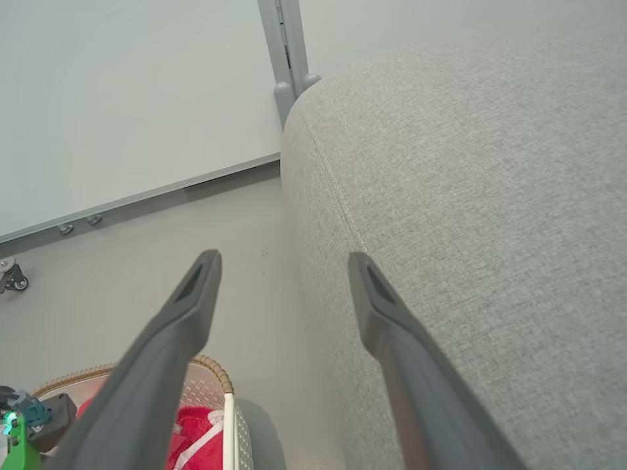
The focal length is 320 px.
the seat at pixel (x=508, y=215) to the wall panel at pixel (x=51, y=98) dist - 78.5 centimeters
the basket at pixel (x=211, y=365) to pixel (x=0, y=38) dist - 68.7 centimeters
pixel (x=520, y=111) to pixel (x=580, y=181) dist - 7.3 centimeters
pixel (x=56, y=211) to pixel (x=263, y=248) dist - 55.4 centimeters
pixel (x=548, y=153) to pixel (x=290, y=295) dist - 45.0 centimeters
